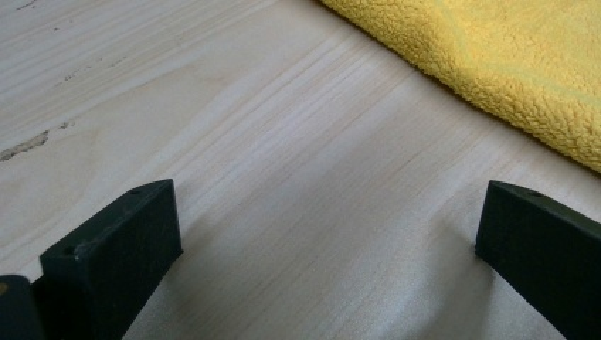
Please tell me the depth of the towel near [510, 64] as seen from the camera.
12.1 cm

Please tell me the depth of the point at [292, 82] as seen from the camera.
12.7 cm

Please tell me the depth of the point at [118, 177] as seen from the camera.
10.7 cm

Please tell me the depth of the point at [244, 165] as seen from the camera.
10.9 cm

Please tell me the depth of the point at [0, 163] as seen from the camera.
11.0 cm

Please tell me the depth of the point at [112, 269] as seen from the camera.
5.8 cm

